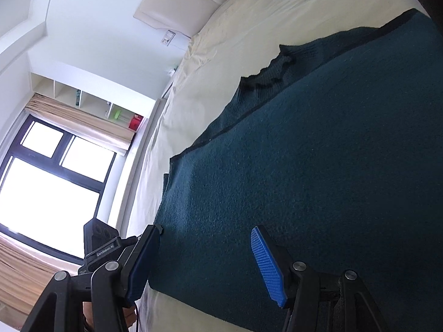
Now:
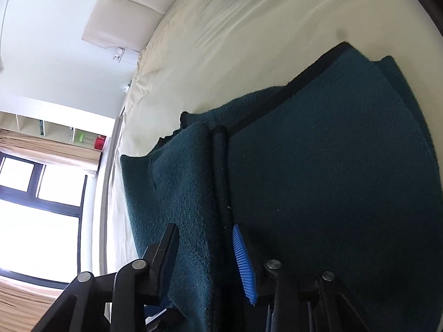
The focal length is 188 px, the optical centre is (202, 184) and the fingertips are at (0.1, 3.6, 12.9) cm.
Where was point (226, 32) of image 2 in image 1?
[311, 1]
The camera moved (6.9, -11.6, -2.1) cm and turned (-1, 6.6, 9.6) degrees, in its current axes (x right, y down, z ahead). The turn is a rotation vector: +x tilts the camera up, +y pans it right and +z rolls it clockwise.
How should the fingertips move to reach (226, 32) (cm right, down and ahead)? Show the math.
Match in image 1: (311, 1)
Lens distortion: too large to triangulate
Estimated depth ≈ 16.4 cm
Right of the camera ≈ 2.8 cm
Down from the camera ≈ -17.7 cm
From the fingertips = (right, down, depth) − fingertips = (2.8, -17.7, 16.4) − (0.1, 3.6, 12.9) = (2.7, -21.3, 3.5) cm
Between the fingers? no
